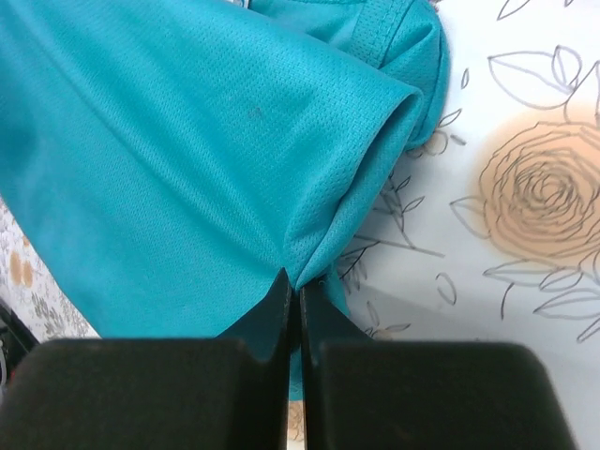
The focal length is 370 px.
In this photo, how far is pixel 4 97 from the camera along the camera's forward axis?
0.724 ft

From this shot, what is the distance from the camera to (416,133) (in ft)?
0.400

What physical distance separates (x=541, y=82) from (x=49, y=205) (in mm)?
265

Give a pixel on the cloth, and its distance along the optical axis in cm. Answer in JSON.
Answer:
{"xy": [188, 149], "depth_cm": 14.9}

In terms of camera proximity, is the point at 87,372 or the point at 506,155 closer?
the point at 87,372

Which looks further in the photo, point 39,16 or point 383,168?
point 39,16

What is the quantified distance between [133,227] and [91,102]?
6.2 centimetres

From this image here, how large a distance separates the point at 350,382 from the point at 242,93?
0.377ft

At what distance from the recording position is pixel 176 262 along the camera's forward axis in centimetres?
17.7

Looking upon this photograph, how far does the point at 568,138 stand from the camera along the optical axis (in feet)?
0.335

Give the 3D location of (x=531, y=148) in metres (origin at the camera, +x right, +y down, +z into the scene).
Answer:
(0.068, -0.024, 0.107)

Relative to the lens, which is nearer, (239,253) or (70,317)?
(239,253)

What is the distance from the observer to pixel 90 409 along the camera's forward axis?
3.0cm

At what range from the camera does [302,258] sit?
0.120 metres

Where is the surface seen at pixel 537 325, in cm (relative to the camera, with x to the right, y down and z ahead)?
(7.1, 2.9, 10.9)

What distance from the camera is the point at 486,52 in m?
0.113

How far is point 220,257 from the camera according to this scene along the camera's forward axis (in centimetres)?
16.1

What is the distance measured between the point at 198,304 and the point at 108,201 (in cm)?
7.4
